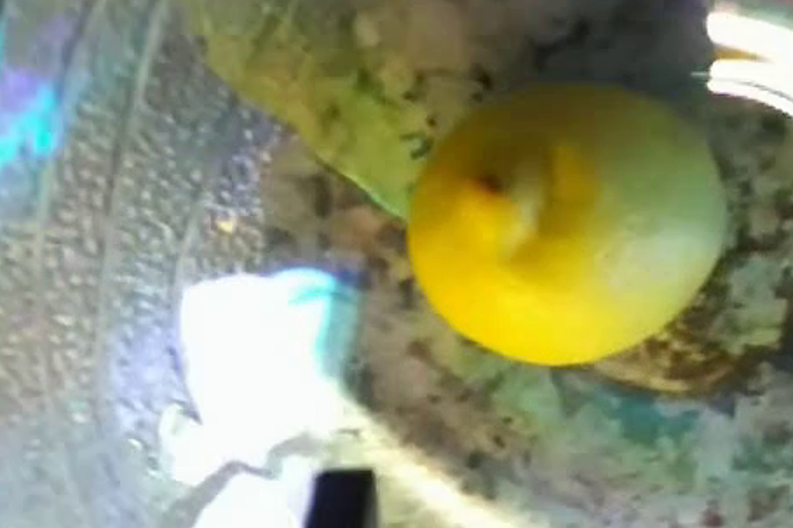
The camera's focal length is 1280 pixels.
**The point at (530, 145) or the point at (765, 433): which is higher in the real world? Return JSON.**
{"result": "point at (530, 145)"}

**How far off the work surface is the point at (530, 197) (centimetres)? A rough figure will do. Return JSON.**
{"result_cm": 6}

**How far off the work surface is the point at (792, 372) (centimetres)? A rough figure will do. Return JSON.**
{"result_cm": 0}

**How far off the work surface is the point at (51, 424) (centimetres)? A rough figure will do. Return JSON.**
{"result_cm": 8}

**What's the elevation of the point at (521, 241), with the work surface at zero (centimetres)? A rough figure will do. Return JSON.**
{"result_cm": 6}

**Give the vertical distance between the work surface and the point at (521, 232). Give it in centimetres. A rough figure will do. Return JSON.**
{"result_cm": 6}

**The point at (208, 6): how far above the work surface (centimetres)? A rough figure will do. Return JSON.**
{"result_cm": 6}

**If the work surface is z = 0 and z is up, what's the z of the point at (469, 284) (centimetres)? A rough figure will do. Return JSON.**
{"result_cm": 6}

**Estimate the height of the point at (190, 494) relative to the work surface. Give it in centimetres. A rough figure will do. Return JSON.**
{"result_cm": 6}

